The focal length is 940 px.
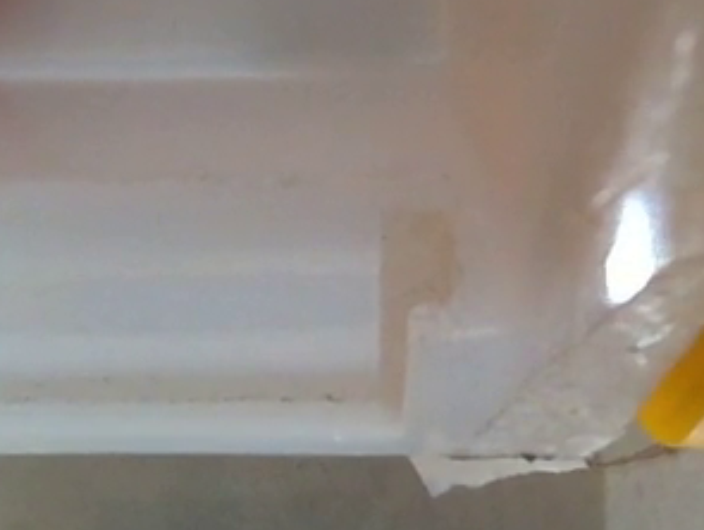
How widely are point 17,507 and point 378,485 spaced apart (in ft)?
0.131

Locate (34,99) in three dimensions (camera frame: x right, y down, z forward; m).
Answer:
(-0.029, -0.015, 0.088)

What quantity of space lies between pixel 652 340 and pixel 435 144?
0.043 meters

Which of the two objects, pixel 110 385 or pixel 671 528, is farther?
pixel 671 528

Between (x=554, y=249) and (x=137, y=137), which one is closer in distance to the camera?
(x=554, y=249)

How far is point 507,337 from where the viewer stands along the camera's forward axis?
0.050 metres

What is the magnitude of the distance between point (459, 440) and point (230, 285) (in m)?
0.018

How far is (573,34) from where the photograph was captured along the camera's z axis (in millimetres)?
85

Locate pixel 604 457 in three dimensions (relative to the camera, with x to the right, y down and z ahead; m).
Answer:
(0.027, 0.020, 0.097)

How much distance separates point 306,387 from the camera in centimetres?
5.9

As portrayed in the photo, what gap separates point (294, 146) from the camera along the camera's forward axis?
0.088 m

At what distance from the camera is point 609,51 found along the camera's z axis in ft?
0.276

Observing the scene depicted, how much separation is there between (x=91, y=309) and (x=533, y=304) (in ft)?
0.082

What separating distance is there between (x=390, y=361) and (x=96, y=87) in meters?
0.046

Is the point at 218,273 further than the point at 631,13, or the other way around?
the point at 631,13

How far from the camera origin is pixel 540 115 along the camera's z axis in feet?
0.285

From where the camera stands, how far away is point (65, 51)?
0.087 m

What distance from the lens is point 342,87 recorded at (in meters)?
0.087

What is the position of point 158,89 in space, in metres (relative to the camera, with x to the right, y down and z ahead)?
(-0.017, -0.016, 0.087)

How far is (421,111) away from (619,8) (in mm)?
19

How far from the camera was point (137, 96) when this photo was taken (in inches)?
3.45
